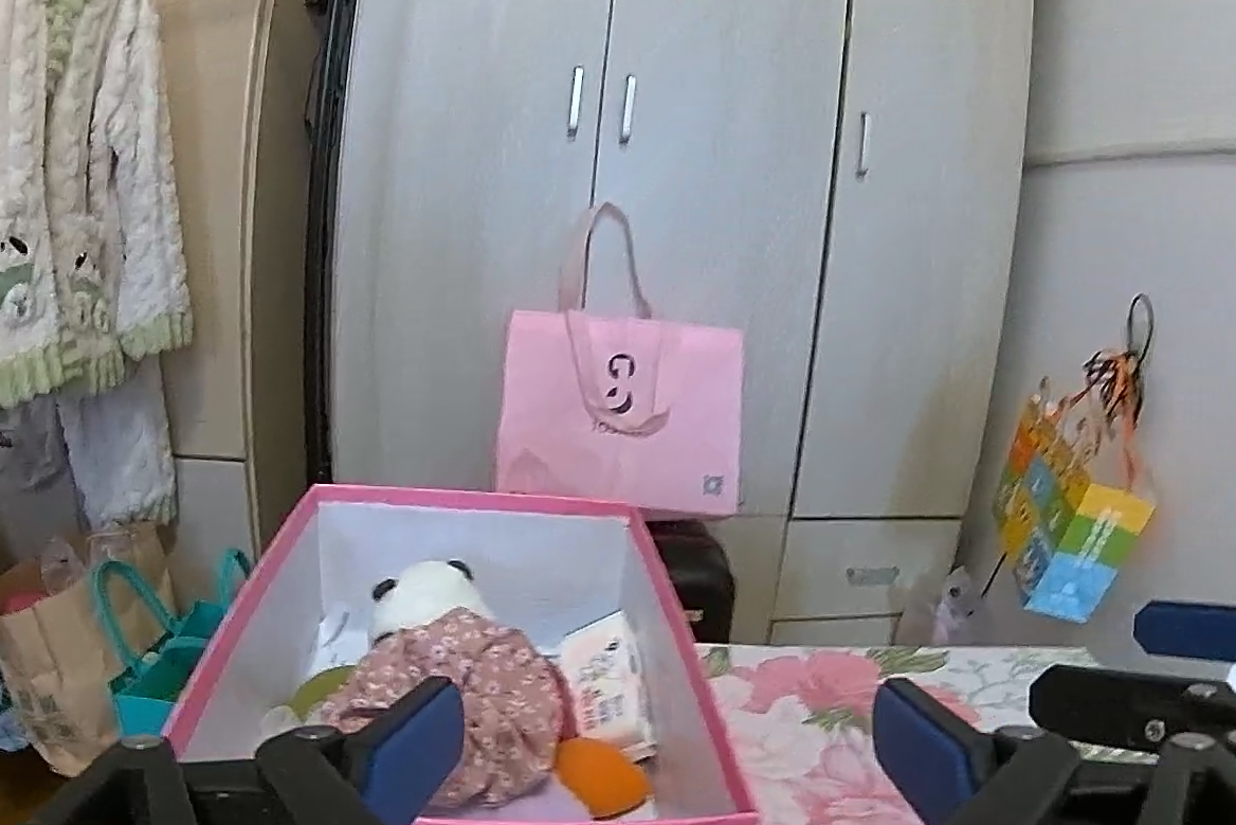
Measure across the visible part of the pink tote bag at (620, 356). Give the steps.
Actual span ≈ 31.4 cm
Edges: (506, 345), (742, 369)
Apparent span = √((742 − 506)² + (369 − 345)²) = 237 px
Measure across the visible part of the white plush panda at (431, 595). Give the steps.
Actual span ≈ 5.5 cm
Edges: (375, 606), (475, 587)
Apparent span = √((475 − 375)² + (606 − 587)²) = 102 px
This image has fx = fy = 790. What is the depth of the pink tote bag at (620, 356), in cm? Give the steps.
Depth = focal length × actual span / apparent span = 790 × 31.4 / 237 = 104.7 cm
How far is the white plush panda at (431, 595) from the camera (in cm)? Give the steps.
Depth = focal length × actual span / apparent span = 790 × 5.5 / 102 = 42.6 cm
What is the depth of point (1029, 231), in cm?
118.4
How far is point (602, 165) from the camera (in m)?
1.012
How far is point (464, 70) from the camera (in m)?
0.928
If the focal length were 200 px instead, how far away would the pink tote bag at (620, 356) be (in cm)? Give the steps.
Depth = focal length × actual span / apparent span = 200 × 31.4 / 237 = 26.5 cm
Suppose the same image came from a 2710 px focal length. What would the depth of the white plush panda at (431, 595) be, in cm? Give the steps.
Depth = focal length × actual span / apparent span = 2710 × 5.5 / 102 = 146.1 cm
